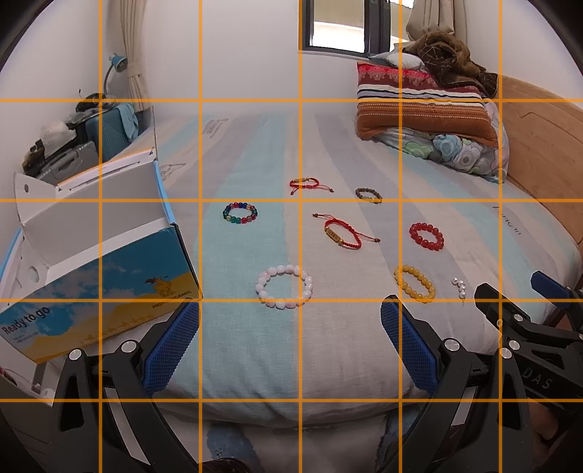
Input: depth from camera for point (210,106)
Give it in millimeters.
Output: 1136mm.
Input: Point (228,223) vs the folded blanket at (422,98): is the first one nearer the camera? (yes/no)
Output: Yes.
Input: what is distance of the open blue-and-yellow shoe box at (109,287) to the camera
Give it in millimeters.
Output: 172mm.
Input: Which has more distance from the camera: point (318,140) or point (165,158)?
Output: Point (318,140).
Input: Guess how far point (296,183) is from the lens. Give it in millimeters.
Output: 515mm.
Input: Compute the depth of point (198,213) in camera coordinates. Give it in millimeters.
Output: 404mm.
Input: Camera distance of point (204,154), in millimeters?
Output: 717mm.
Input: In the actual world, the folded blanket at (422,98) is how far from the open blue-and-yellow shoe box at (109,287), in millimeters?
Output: 1139mm.
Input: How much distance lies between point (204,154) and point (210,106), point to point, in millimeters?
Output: 687mm.
